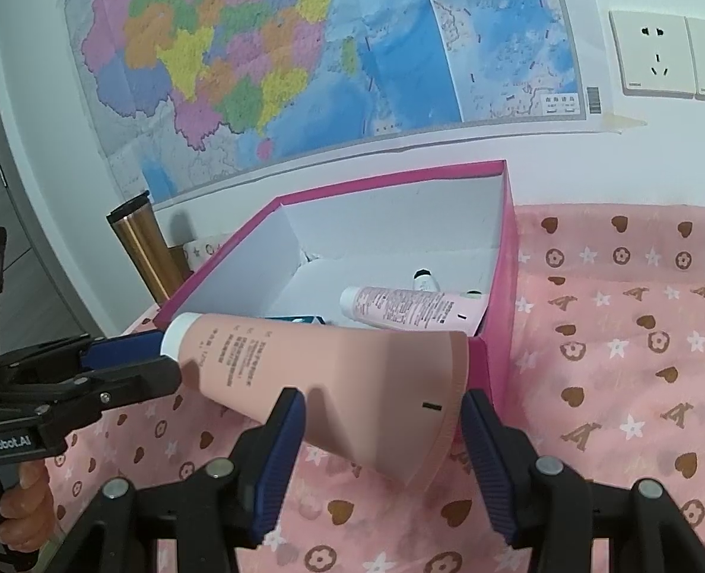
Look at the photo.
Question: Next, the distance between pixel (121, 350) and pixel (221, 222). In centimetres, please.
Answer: 46.4 centimetres

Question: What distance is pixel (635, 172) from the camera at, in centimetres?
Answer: 27.7 centimetres

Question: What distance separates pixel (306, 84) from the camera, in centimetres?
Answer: 39.1 centimetres

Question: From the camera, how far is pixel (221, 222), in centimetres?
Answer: 61.2 centimetres

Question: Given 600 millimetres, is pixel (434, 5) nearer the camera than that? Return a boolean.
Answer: true

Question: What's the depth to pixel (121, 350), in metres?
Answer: 0.183 metres

